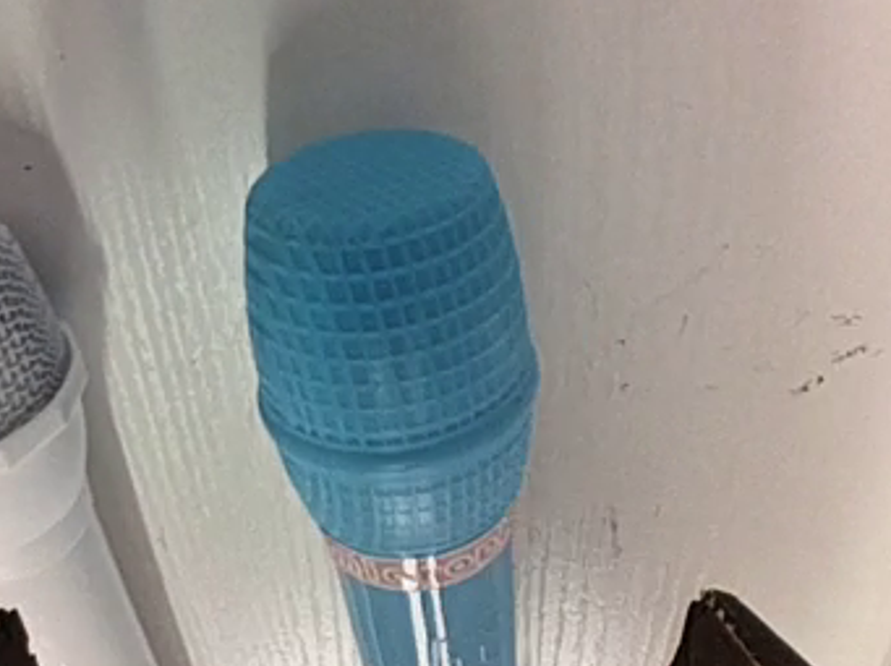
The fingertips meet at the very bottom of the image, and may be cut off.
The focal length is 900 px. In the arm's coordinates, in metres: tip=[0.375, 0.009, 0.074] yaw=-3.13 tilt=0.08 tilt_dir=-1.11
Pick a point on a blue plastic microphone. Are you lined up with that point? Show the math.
Blue plastic microphone: pixel (398, 312)
Going straight down, the gripper lands at: (356, 461)
Error right in the image ≈ 0.005 m
Error up in the image ≈ 0.025 m
Image right, in the arm's axes = (cos(yaw), sin(yaw)) = (cos(-3.13), sin(-3.13)) = (-1.000, -0.012)
Image up, in the arm's axes = (-sin(yaw), cos(yaw)) = (0.012, -1.000)
Move = error right * image right + error up * image up = 0.005 * (-1.000, -0.012) + 0.025 * (0.012, -1.000) = (-0.005, -0.025) m
New position = tip + move = (0.375, 0.009) + (-0.005, -0.025) = (0.370, -0.016) m
Distance to move = sqrt((-0.005)^2 + (-0.025)^2) = 0.025 m
Lined up (within 0.02 m)? 0.025 >= 0.02, so no
